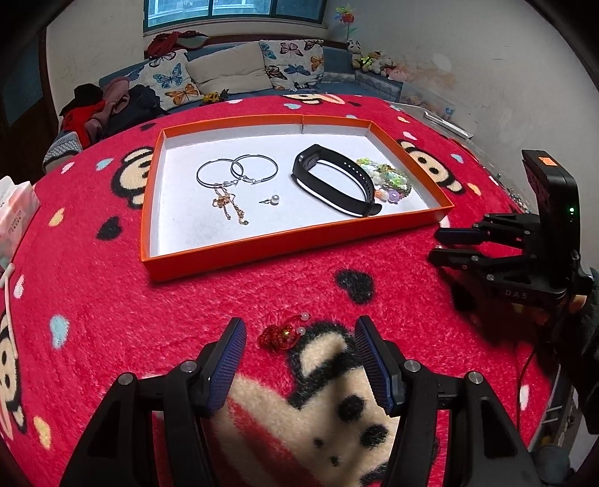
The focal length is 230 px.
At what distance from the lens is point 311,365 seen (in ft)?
0.442

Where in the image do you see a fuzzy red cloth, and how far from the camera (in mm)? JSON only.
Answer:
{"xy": [112, 306], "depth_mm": 129}

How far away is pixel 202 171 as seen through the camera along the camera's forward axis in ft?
0.704

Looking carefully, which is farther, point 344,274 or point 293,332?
point 344,274

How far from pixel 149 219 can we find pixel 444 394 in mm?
211

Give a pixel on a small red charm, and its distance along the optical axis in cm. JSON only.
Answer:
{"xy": [279, 335], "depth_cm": 12.9}

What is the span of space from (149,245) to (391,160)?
0.311m

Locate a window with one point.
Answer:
(232, 7)

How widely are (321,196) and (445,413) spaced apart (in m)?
0.224

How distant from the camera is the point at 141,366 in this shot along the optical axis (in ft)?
0.372

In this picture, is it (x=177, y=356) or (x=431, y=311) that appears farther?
(x=431, y=311)

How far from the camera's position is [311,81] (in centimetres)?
150.5

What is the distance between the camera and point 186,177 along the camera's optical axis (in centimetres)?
20.7

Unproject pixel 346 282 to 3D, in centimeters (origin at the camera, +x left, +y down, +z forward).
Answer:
(-3.6, 1.7, 17.4)

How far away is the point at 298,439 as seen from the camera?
0.107 meters

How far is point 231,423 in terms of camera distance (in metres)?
0.107

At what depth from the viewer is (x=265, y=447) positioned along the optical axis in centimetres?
10.2

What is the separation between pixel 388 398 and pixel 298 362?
0.078 meters

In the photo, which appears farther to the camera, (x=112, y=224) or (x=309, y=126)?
(x=309, y=126)

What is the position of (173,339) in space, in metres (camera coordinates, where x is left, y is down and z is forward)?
(0.084, 0.052, 0.129)

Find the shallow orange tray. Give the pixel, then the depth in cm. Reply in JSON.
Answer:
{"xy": [281, 244], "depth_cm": 16.0}

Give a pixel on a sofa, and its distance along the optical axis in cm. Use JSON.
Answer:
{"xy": [232, 75], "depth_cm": 121.0}
